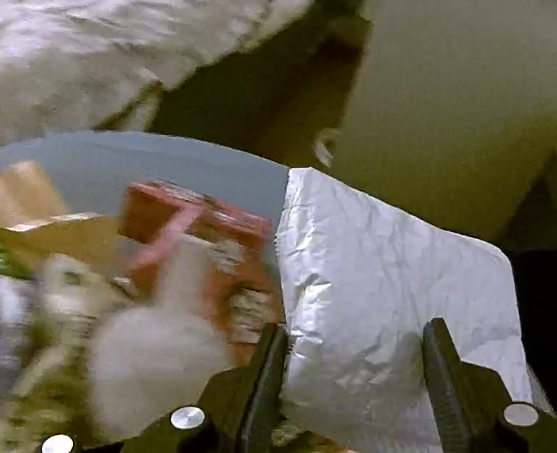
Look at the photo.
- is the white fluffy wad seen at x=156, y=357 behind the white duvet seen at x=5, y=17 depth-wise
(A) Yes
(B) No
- B
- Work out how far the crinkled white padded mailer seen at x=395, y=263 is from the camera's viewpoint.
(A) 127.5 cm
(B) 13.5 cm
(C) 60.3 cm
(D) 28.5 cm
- B
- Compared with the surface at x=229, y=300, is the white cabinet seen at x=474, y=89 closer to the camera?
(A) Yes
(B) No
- B
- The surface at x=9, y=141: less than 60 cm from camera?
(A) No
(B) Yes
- B
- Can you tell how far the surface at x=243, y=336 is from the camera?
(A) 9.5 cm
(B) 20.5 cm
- B
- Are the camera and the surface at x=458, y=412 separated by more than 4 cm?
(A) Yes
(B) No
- A
